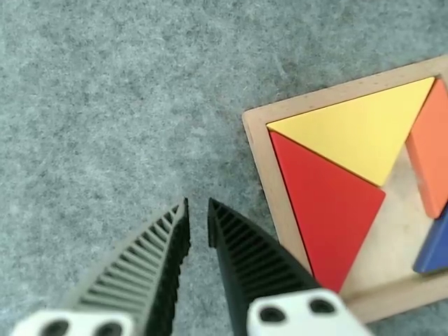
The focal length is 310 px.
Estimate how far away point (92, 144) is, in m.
0.17
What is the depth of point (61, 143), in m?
0.17
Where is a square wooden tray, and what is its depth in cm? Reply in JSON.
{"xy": [381, 288], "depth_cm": 16.5}
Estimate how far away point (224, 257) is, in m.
0.10
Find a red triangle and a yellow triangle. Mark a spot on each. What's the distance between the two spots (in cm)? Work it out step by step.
Red triangle: pixel (334, 204), depth ≈ 16.4 cm
Yellow triangle: pixel (360, 133), depth ≈ 17.0 cm
Gap in the image plane ≈ 4.1 cm
Depth gap = 17.0 − 16.4 = 0.6 cm
Straight-line distance = √(gap in the image plane² + depth gap²) = √(4.1² + 0.6²) = 4.1 cm
